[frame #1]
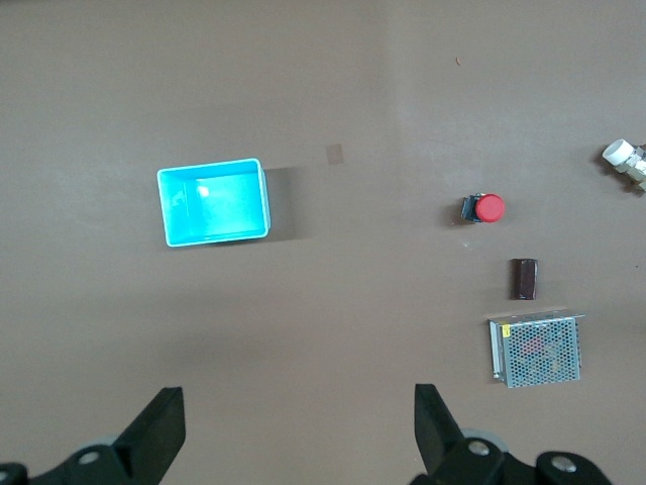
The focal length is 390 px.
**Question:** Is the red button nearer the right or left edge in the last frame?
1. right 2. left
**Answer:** 1

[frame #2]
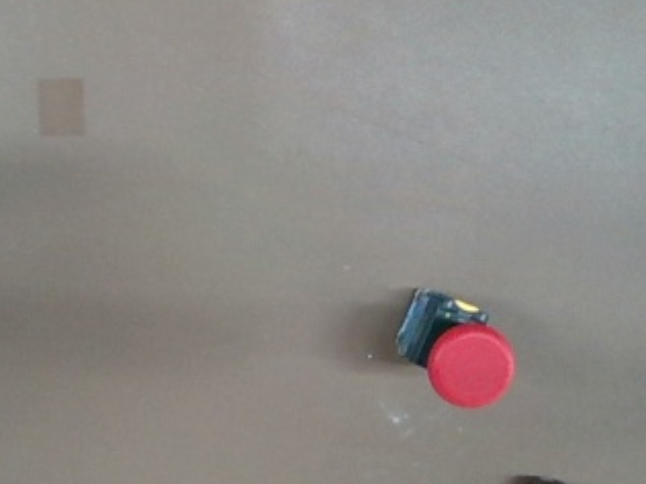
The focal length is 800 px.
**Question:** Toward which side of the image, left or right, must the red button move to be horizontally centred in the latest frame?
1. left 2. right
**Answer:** 1

